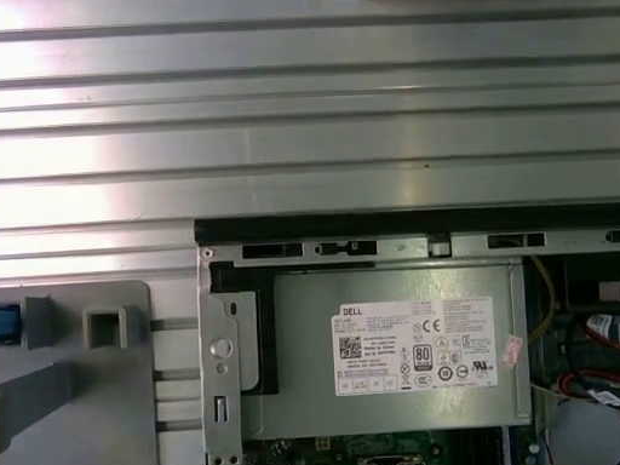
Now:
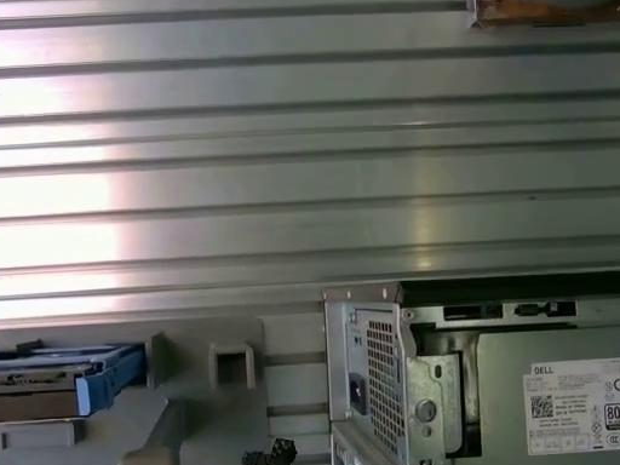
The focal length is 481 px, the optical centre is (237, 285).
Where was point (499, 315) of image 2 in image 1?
[299, 254]
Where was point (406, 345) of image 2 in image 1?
[202, 283]
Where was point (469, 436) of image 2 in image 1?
[265, 373]
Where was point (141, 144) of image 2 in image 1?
[35, 113]
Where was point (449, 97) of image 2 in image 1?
[339, 65]
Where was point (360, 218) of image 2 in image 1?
[248, 185]
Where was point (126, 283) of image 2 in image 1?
[16, 249]
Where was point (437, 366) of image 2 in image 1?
[232, 303]
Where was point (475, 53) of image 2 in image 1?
[365, 22]
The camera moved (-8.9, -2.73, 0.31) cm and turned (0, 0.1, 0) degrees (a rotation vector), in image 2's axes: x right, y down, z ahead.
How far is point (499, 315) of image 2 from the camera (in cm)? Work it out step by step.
In image 1: (299, 254)
Lens distortion: small
With the camera's turn undone = (299, 254) rotated by (0, -0.1, 0) degrees = (298, 254)
Disparity in x = 298 - 499 = -201 px
Pixels from centre = 298 - 237 = 61 px
Depth = (focal length * move right - pixels from centre * move ahead) / disparity = (481 * (-8.9) - 61 * 0.31) / (-201) = (-4280.9 - 18.91) / (-201) = -4299.81 / (-201) = 21.4 cm
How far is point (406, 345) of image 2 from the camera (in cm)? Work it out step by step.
In image 1: (202, 283)
Lens distortion: small
With the camera's turn undone = (202, 283) rotated by (0, -0.1, 0) degrees = (201, 283)
Disparity in x = 201 - 406 = -205 px
Pixels from centre = 201 - 237 = -36 px
Depth = (focal length * move right - pixels from centre * move ahead) / disparity = (481 * (-8.9) - (-36) * 0.31) / (-205) = (-4280.9 - (-11.16)) / (-205) = -4269.74 / (-205) = 20.8 cm
